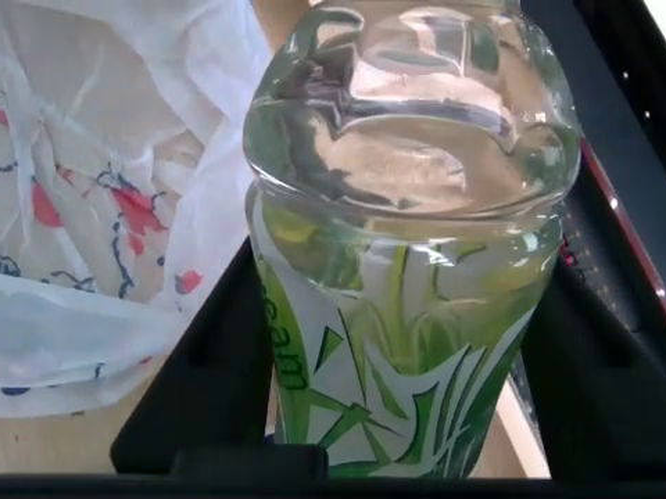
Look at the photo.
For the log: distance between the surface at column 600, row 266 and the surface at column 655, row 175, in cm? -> Approx. 50.5 centimeters.
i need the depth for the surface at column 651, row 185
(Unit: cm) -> Approx. 203.3 centimeters.
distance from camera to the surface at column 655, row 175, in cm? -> Approx. 204.3 centimeters.
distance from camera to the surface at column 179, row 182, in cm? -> Approx. 36.7 centimeters.
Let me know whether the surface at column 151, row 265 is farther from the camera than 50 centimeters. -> No.
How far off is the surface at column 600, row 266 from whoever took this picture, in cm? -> Approx. 208.6 centimeters.
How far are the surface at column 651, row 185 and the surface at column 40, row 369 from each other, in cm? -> Approx. 247.6 centimeters.
